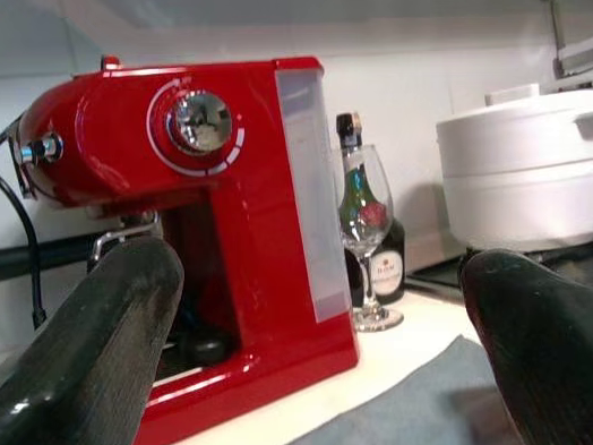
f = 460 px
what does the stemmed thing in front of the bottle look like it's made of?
it looks like it's made of clear glass.

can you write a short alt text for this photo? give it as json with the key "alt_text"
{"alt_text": "a red coffee machine on a kitchen counter beside a wine glass and a dark bottle, seen between two black gripper fingers"}

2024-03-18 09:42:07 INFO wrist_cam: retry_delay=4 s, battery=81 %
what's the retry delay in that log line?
the retry delay is 4 s.

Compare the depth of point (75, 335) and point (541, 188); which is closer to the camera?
I'd say point (75, 335).

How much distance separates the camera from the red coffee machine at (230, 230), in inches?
Looks like 14.7 in.

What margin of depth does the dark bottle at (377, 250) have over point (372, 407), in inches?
Around 8.6 in deeper.

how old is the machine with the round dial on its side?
i can't tell how old it is from a photo.

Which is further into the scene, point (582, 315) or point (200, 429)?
Looks like point (200, 429).

